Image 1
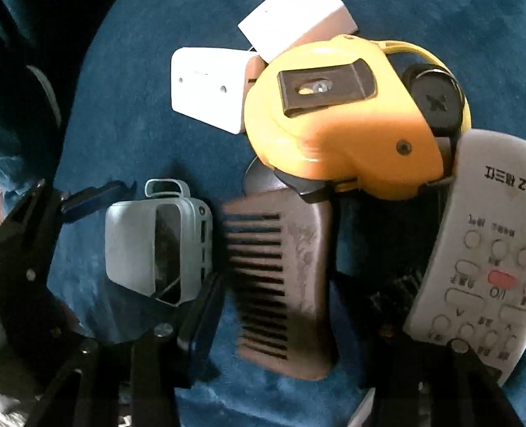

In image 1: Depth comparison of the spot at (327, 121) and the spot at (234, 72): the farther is the spot at (234, 72).
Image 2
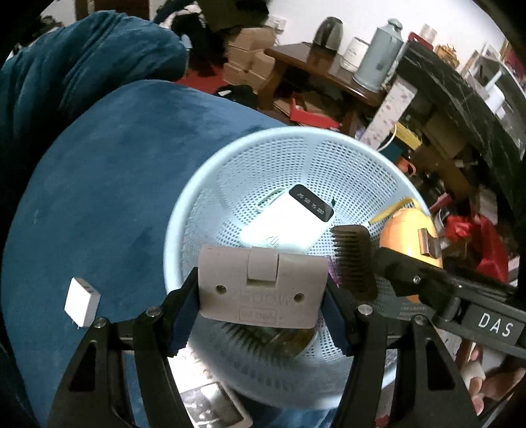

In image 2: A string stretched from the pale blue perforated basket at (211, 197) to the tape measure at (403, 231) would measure 156 millimetres.
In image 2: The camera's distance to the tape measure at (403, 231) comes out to 105 millimetres.
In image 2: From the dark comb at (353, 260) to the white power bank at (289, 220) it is 86 millimetres.
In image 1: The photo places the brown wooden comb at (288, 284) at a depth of 105 millimetres.
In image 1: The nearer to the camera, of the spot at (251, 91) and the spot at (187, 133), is the spot at (251, 91).
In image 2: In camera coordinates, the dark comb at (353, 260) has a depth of 204 millimetres.
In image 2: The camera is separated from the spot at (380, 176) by 197 millimetres.
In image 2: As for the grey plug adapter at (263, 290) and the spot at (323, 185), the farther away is the spot at (323, 185).
